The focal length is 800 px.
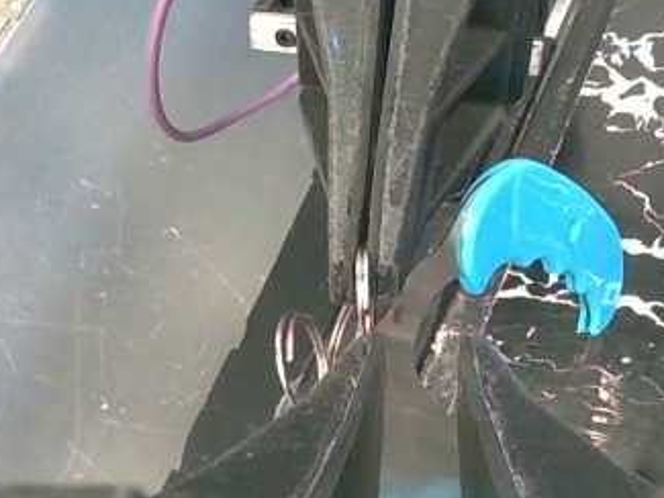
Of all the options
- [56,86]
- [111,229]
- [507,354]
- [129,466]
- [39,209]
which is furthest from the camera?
[56,86]

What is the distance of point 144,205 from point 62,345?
0.11 meters

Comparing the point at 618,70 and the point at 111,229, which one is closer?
the point at 618,70

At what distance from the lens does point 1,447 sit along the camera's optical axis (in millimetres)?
571

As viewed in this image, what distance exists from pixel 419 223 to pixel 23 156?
593mm

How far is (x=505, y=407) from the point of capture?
10.4cm

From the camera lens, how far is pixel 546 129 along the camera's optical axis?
0.48 meters

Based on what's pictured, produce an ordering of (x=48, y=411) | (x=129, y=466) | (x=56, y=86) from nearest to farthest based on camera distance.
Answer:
(x=129, y=466) → (x=48, y=411) → (x=56, y=86)

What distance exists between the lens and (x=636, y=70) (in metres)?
0.47

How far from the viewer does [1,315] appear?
62.2cm

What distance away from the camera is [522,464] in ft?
0.27

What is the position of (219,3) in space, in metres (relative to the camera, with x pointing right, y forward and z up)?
(-0.089, 0.661, 0.199)

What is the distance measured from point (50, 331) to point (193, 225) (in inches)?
5.06

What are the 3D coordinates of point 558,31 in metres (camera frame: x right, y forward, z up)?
(0.147, 0.507, 0.141)

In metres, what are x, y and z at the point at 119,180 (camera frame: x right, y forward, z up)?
(-0.158, 0.625, 0.051)

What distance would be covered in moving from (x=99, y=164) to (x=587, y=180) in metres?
0.38

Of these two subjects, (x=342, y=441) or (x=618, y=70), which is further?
(x=618, y=70)

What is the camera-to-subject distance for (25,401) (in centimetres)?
57.8

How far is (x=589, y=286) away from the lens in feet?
0.65

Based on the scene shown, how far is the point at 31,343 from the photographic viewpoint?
1.959 feet

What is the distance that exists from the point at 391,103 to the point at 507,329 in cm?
30.6

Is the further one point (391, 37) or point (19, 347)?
point (19, 347)

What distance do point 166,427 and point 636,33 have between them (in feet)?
1.26
